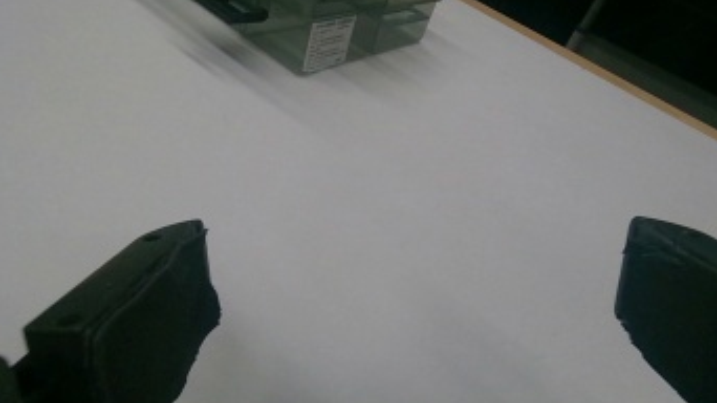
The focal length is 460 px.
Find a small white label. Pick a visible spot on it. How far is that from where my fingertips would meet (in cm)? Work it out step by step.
Where the fingertips would meet: at (410, 234), depth ≈ 11.2 cm
Small white label: at (326, 45), depth ≈ 25.0 cm
Ahead = object depth − fingertip depth = 25.0 − 11.2 = 13.8 cm
Right of the fingertips ≈ -3.5 cm
Down from the fingertips ≈ -9.5 cm
Total distance = √(ahead² + right² + down²) = √(13.8² + (-3.5)² + (-9.5)²) = 17.1 cm
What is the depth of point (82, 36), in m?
0.221
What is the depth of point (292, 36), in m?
0.240
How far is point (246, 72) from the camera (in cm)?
24.1
